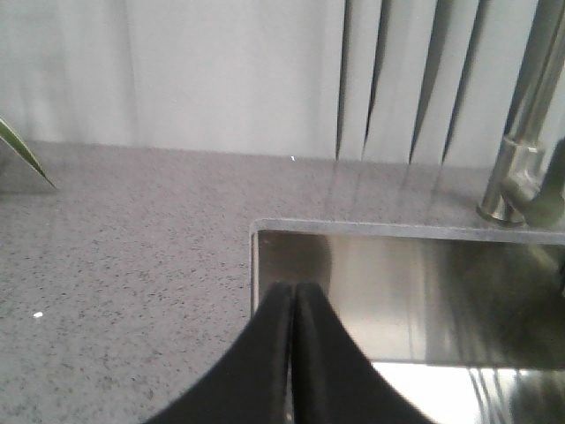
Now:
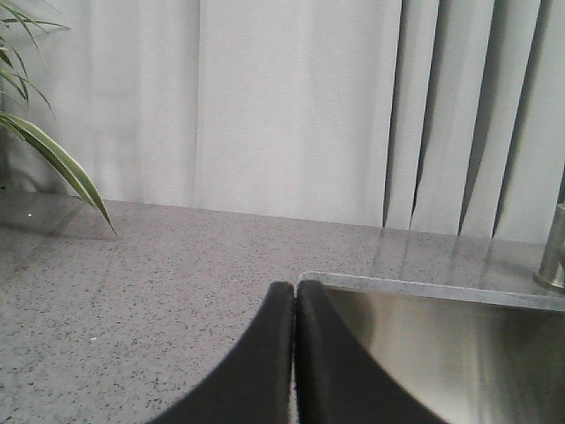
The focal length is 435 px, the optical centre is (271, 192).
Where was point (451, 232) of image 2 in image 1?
[402, 160]
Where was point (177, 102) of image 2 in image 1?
[109, 30]
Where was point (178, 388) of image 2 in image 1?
[128, 362]
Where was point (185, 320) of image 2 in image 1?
[134, 285]
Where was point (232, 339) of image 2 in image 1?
[183, 304]
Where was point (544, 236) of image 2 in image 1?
[489, 162]
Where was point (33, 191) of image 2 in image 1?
out of view
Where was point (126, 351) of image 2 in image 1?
[73, 325]
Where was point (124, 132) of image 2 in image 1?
[51, 65]
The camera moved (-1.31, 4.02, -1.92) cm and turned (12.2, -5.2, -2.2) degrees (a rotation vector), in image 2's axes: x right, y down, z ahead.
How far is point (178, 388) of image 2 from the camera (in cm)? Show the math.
In image 1: (128, 362)
Lens distortion: small
With the camera's turn undone = (128, 362) rotated by (-12.2, 5.2, 2.2) degrees = (148, 468)
Parallax in y = 468 − 388 = 80 px
Pixels from centre = 468 − 192 = 276 px
Depth = (focal length × move down − pixels from centre × move ahead) ÷ parallax = (435 × 4.02 − 276 × (-1.92)) ÷ 80 = (1748.7 − (-529.92)) ÷ 80 = 2278.62 ÷ 80 = 28.5 cm
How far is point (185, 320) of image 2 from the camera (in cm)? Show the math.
In image 1: (134, 285)
Lens distortion: small
With the camera's turn undone = (134, 285) rotated by (-12.2, 5.2, 2.2) degrees = (163, 379)
Parallax in y = 379 − 320 = 59 px
Pixels from centre = 379 − 192 = 187 px
Depth = (focal length × move down − pixels from centre × move ahead) ÷ parallax = (435 × 4.02 − 187 × (-1.92)) ÷ 59 = (1748.7 − (-359.04)) ÷ 59 = 2107.74 ÷ 59 = 35.7 cm
